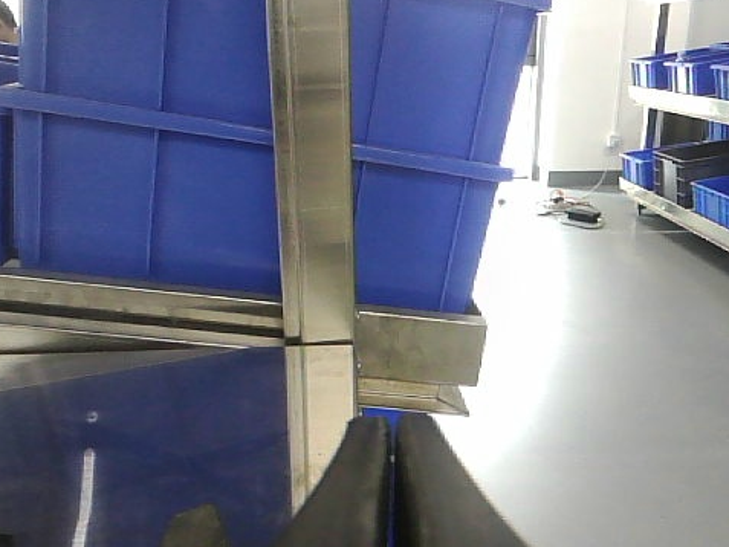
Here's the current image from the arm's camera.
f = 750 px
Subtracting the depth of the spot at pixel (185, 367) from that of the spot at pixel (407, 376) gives 12.3 cm.
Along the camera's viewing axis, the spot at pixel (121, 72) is 67.9 cm out.
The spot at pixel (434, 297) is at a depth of 76.1 cm.
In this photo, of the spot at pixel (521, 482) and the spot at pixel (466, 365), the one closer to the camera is the spot at pixel (466, 365).
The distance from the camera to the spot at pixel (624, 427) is 224.4 cm.
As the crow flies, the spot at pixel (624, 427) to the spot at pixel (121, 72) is 196.2 cm.
